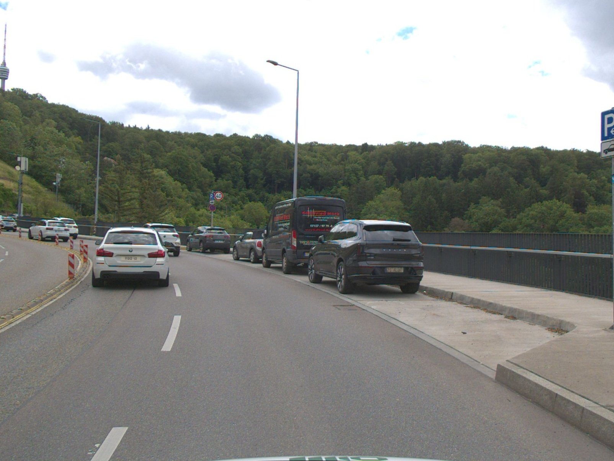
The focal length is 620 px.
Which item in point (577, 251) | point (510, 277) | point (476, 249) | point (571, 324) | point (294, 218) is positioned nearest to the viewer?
point (571, 324)

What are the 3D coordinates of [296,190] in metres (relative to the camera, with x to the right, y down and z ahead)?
(-0.64, -2.21, 35.73)

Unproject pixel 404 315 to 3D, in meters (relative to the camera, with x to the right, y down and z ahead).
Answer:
(1.78, 1.48, 11.37)

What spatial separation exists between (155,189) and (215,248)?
26921 mm

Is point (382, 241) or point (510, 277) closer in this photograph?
point (382, 241)

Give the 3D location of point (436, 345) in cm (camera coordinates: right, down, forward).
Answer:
(177, 149, 844)

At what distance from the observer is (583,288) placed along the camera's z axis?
1376 centimetres

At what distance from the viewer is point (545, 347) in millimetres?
7409

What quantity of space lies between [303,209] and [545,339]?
12514mm

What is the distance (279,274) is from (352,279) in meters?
6.23

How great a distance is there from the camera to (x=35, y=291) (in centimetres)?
1432

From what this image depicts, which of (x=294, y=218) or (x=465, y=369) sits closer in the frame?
(x=465, y=369)

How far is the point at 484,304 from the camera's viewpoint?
12.6 meters

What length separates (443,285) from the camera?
15656 millimetres

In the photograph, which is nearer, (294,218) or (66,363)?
(66,363)

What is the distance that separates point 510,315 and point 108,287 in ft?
31.7

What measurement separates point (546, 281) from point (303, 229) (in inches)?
317

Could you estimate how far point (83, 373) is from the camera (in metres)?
6.58

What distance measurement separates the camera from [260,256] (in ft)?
88.7

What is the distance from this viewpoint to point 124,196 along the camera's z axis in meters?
72.9

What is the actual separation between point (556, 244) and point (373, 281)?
449 cm

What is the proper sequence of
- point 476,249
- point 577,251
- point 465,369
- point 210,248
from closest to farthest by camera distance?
point 465,369
point 577,251
point 476,249
point 210,248

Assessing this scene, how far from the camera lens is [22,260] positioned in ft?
84.8
